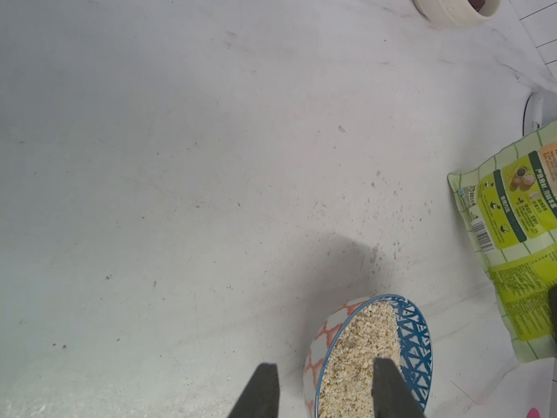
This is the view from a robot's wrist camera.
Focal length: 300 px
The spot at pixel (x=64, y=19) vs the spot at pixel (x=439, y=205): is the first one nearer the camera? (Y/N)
Y

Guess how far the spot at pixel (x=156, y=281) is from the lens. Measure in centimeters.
19.5 centimetres

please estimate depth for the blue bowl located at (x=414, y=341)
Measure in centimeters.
23.6 centimetres

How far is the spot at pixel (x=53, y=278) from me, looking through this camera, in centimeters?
17.2 centimetres

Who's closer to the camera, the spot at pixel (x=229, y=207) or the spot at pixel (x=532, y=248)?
the spot at pixel (x=229, y=207)

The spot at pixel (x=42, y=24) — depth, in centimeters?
16.6 centimetres

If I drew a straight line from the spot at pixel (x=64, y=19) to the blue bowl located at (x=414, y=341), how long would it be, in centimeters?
30.2 centimetres

